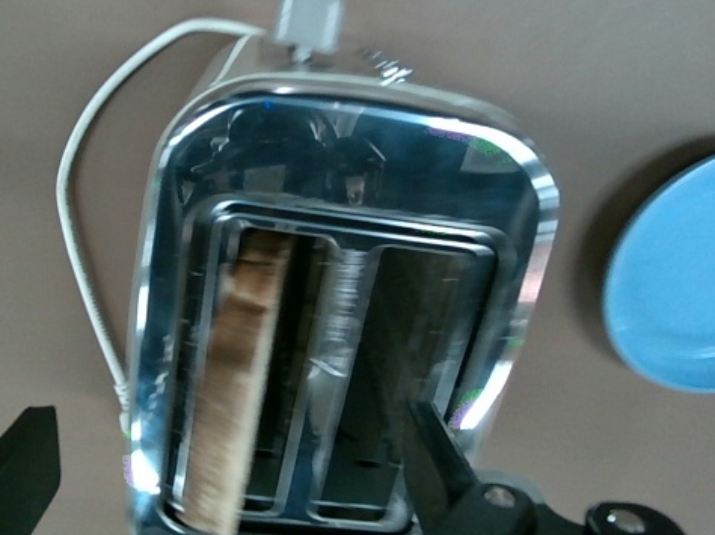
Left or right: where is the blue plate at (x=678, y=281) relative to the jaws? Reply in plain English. Right!
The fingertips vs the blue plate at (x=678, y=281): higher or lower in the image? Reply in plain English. In the image, the fingertips appear lower than the blue plate at (x=678, y=281).
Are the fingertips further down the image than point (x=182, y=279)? Yes.
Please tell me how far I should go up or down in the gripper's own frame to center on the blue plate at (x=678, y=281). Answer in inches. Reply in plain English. It's 0.9 in down in the gripper's frame.
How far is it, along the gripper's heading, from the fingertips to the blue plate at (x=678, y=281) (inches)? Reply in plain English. Roughly 10.4 in ahead of the tips.
